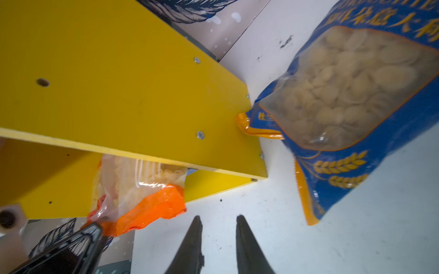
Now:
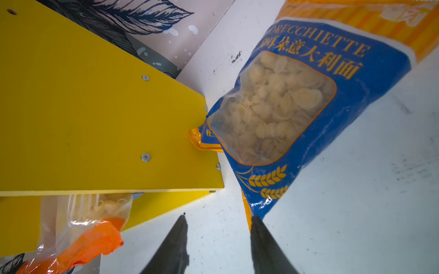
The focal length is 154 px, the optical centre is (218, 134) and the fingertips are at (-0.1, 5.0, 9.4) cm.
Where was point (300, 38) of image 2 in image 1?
[388, 6]
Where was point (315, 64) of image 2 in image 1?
[411, 35]
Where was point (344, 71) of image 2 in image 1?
out of view
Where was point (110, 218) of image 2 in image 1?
[173, 184]
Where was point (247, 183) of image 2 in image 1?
[312, 169]
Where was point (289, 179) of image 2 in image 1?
[369, 166]
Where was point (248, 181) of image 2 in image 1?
[313, 167]
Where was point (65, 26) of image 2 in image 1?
[127, 4]
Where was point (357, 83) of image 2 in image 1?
out of view
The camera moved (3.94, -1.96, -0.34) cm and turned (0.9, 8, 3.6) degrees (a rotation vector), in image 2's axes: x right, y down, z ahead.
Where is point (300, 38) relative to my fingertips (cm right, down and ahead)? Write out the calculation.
Same point in image 1: (388, 6)
Lens distortion: small
With the camera's turn undone = (388, 6) rotated by (-0.9, -8, -3.6) degrees = (338, 17)
Disparity in x = 338 − 300 = 38 px
Pixels from centre = 338 − 218 = 120 px
Depth = (focal length × move right − pixels from centre × move ahead) ÷ disparity = (154 × 3.94 − 120 × (-0.34)) ÷ 38 = (606.76 − (-40.8)) ÷ 38 = 647.56 ÷ 38 = 17.0 cm
Right of the camera ≈ 9.0 cm
Down from the camera ≈ -9.9 cm
From the fingertips = (right, down, depth) − fingertips = (9.0, -9.9, 17.0) − (-0.1, 5.0, 9.4) = (9.1, -14.9, 7.6) cm
Is that point where the fingertips would close? no
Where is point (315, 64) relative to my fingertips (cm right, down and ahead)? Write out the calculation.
Same point in image 1: (411, 35)
Lens distortion: small
With the camera's turn undone = (411, 35) rotated by (-0.9, -8, -3.6) degrees = (357, 42)
Disparity in x = 357 − 315 = 42 px
Pixels from centre = 357 − 218 = 139 px
Depth = (focal length × move right − pixels from centre × move ahead) ÷ disparity = (154 × 3.94 − 139 × (-0.34)) ÷ 42 = (606.76 − (-47.26)) ÷ 42 = 654.02 ÷ 42 = 15.6 cm
Right of the camera ≈ 9.8 cm
Down from the camera ≈ -6.6 cm
From the fingertips = (right, down, depth) − fingertips = (9.8, -6.6, 15.6) − (-0.1, 5.0, 9.4) = (9.9, -11.6, 6.2) cm
Is that point where the fingertips would close? no
